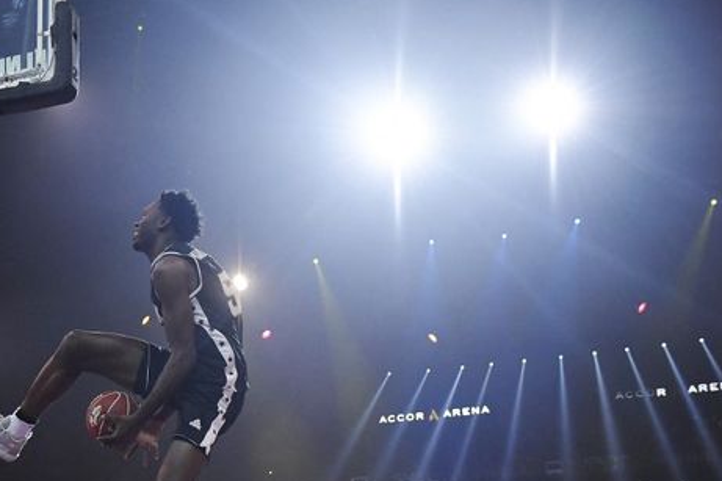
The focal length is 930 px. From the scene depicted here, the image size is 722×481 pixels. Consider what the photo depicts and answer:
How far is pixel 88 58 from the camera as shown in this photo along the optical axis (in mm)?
10577

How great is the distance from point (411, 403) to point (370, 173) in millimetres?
6209

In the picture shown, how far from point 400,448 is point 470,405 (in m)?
1.54

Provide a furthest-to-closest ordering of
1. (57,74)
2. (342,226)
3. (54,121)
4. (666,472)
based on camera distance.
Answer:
1. (666,472)
2. (342,226)
3. (54,121)
4. (57,74)

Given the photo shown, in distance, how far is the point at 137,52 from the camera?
34.6ft

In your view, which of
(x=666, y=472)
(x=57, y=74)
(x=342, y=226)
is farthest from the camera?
(x=666, y=472)

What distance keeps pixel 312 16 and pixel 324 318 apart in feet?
21.4

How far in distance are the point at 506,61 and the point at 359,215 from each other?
11.0 ft

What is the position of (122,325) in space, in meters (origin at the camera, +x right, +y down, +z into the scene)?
(-4.05, 1.44, 15.53)

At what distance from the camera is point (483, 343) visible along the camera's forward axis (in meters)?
16.1

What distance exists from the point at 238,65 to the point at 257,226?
3314mm

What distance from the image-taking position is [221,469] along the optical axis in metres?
17.3

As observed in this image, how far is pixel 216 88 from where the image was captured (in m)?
11.0

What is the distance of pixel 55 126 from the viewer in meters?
11.3

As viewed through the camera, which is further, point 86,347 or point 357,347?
point 357,347

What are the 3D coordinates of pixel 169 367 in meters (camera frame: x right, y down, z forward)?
(-0.86, 0.57, 4.12)

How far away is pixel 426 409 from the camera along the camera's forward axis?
17.2m

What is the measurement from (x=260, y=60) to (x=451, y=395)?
8.57 metres

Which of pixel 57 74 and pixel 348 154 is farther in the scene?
pixel 348 154

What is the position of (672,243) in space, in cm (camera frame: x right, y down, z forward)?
(446, 6, 1377)

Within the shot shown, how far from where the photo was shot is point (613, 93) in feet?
36.7

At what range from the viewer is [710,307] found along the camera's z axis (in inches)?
588

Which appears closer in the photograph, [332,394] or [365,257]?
[365,257]
